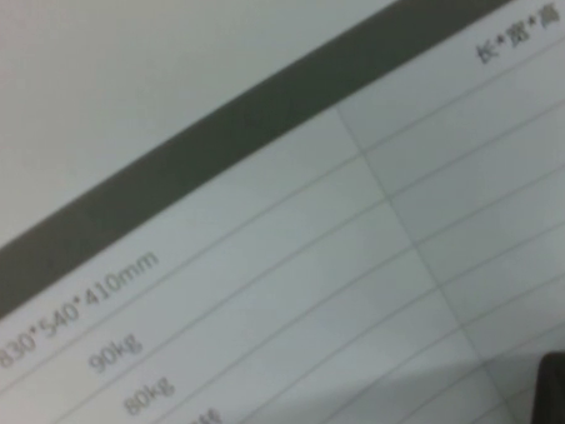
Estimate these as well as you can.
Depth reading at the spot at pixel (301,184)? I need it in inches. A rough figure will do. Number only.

4

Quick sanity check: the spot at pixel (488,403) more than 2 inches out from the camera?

yes

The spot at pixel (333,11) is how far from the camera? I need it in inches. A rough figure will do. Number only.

4

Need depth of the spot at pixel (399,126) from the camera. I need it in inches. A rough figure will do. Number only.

4

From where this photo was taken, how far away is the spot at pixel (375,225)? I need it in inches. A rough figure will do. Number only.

4

